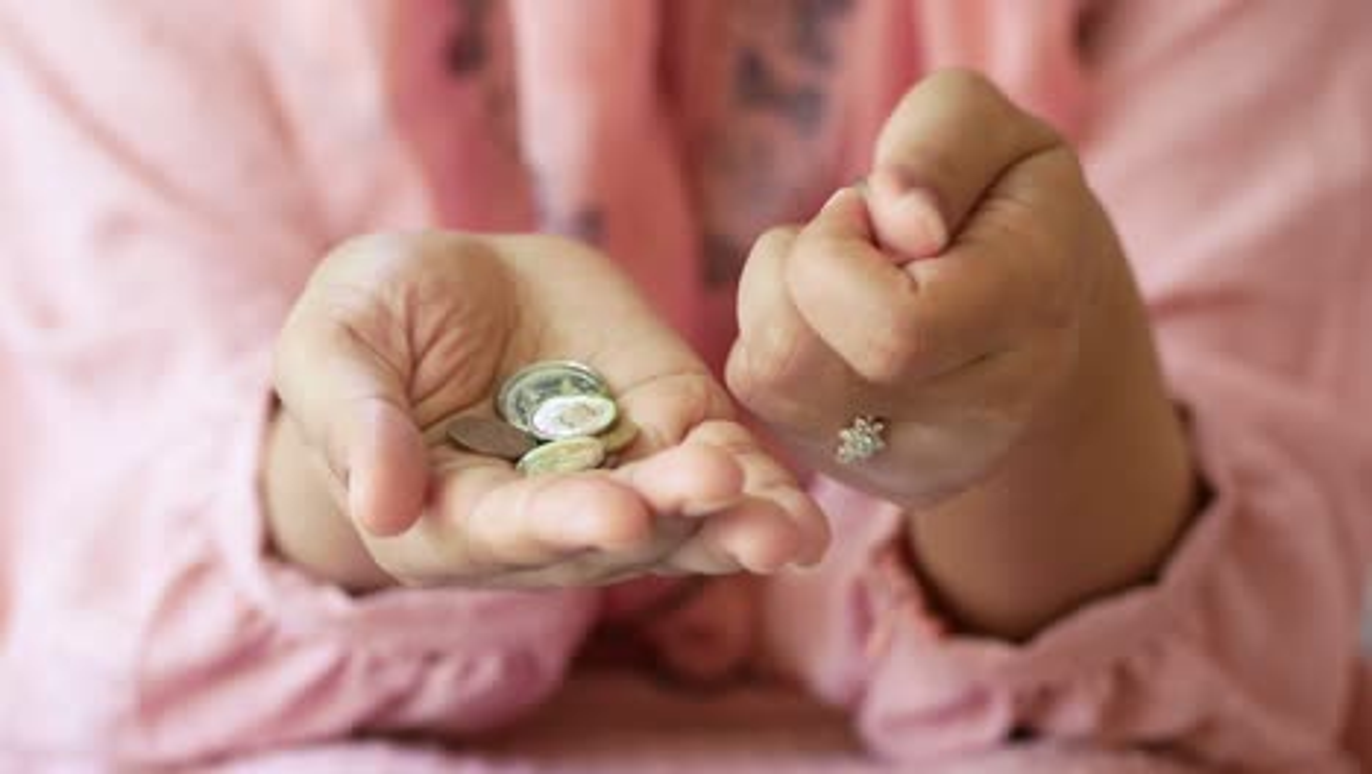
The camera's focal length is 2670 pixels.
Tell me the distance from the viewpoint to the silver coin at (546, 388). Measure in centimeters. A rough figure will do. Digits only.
59
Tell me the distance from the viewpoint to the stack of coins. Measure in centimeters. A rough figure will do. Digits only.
57
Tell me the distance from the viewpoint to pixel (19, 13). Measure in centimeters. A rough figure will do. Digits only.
82
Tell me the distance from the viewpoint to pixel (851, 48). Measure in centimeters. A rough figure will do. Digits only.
84
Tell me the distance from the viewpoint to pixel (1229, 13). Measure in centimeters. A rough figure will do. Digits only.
83
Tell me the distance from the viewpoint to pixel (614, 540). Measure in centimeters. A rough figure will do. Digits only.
52
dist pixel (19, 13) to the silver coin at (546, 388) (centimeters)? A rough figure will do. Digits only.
31
